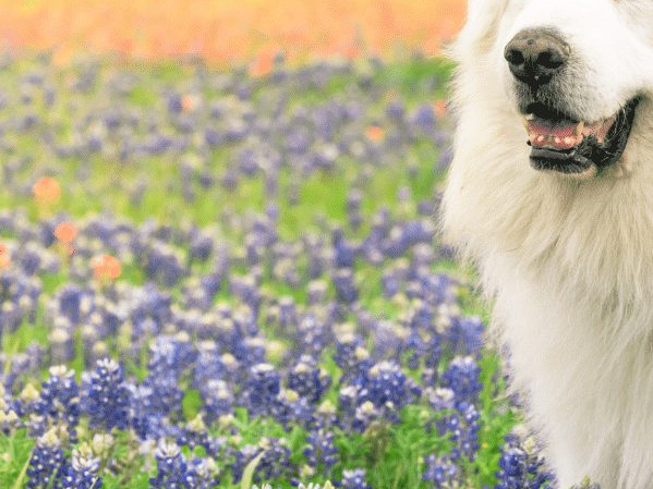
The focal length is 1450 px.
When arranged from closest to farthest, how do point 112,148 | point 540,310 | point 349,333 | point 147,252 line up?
point 540,310 → point 349,333 → point 147,252 → point 112,148

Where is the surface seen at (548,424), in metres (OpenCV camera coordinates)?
(0.55, 0.44, 3.62)

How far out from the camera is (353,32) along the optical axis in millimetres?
12258

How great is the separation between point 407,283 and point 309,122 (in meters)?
3.55

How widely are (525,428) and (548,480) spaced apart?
0.32m

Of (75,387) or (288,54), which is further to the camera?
(288,54)

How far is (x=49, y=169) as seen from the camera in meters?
8.37

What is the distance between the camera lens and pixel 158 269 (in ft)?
20.5

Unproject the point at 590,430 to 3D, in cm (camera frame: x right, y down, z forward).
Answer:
(63, 44, 349)

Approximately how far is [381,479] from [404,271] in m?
2.13

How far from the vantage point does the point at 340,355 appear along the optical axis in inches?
186

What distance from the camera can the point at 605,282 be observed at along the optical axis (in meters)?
3.28

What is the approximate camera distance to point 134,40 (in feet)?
40.4

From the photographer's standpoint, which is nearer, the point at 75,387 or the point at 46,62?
the point at 75,387

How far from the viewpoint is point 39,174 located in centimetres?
820

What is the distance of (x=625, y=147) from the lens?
3.15m

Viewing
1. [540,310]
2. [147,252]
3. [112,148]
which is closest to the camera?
[540,310]

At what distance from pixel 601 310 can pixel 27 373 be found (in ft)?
7.10

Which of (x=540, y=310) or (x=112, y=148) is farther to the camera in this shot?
(x=112, y=148)

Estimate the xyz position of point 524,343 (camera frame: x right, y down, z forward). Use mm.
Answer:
(490, 243, 3613)

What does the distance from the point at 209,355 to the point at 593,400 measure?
5.04 ft

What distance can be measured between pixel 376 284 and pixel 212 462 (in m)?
2.66

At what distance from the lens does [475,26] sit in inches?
133
